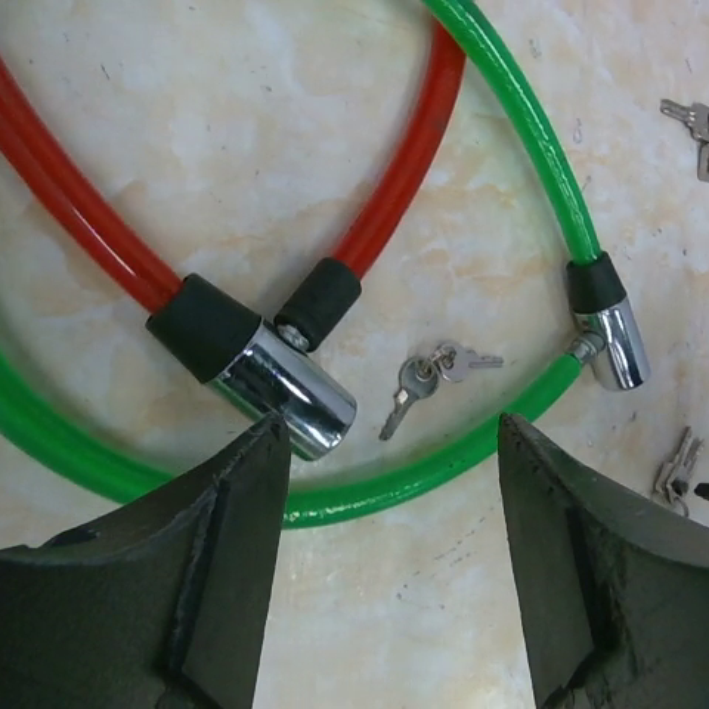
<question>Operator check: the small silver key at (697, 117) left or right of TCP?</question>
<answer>right</answer>
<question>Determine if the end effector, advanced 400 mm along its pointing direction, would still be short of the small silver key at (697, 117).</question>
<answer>No</answer>
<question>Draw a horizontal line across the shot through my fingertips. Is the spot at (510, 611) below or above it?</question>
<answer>Below</answer>
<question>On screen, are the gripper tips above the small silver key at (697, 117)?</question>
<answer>No</answer>
